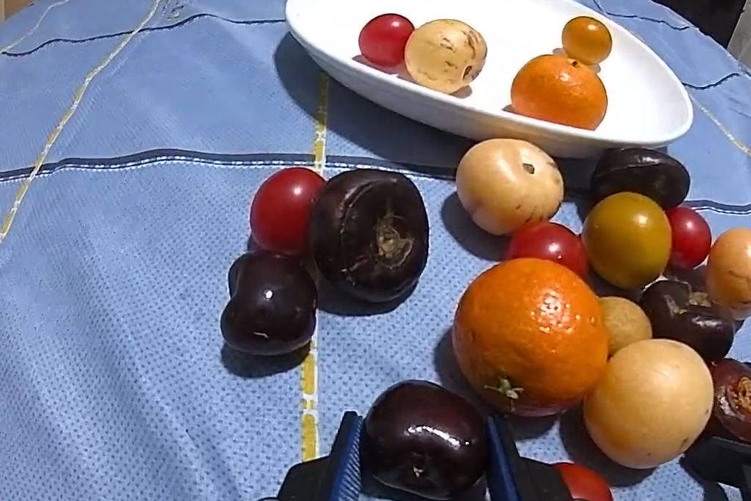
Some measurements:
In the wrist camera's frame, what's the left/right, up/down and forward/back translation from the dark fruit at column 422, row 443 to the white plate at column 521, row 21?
Right 0.080 m, up 0.267 m and forward 0.197 m.
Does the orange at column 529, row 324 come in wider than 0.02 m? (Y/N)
Y.
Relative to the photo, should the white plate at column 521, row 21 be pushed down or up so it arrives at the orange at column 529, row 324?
Down.
